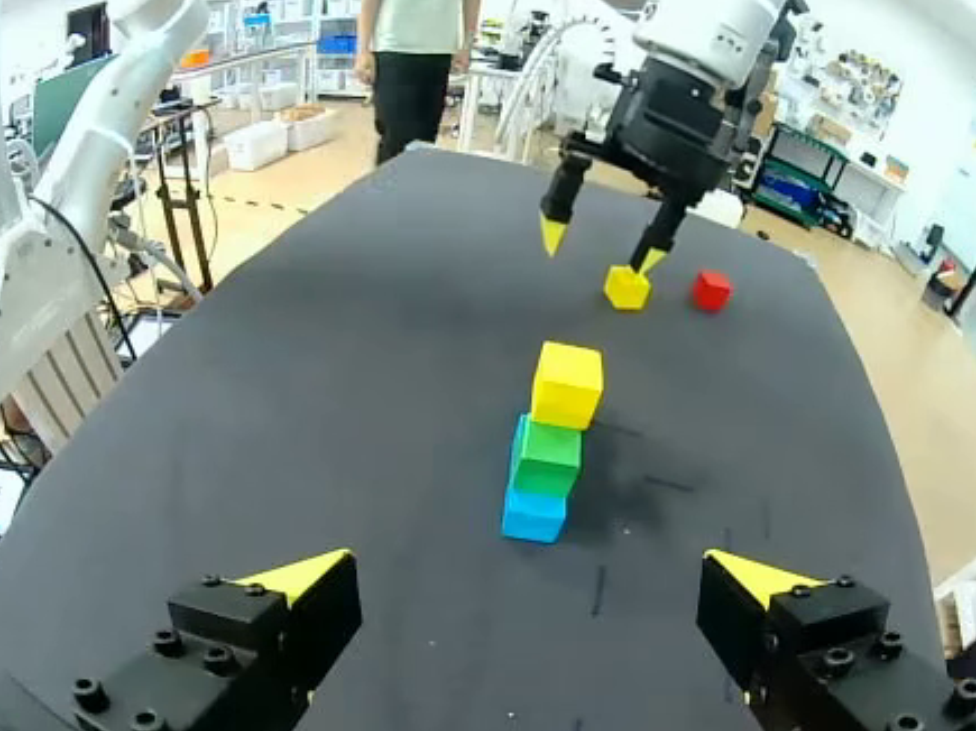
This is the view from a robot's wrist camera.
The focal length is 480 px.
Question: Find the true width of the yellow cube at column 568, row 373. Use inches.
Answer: 1.3 in

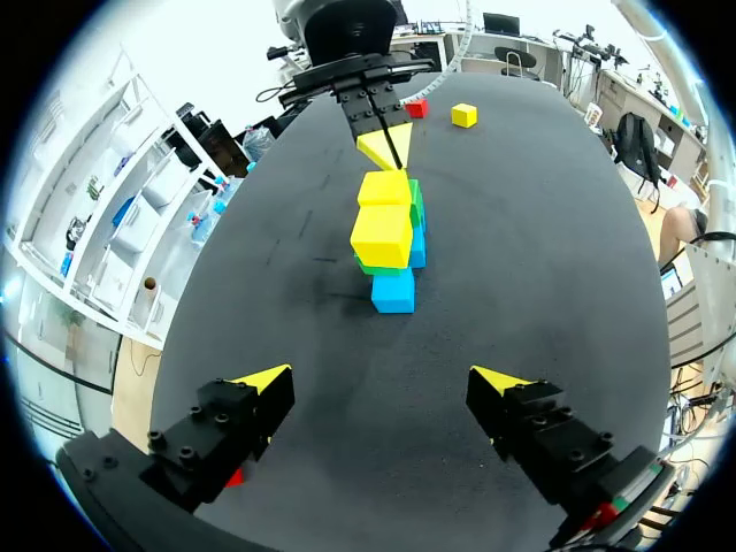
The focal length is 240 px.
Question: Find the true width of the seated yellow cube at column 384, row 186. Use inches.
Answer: 1.3 in

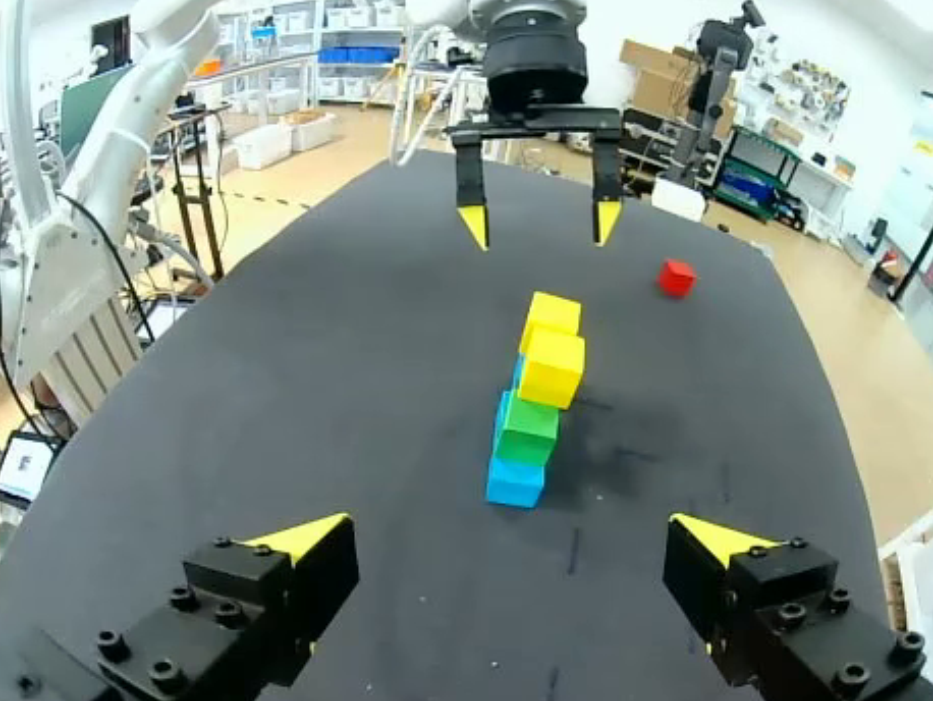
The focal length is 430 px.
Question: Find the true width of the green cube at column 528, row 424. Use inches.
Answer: 1.3 in

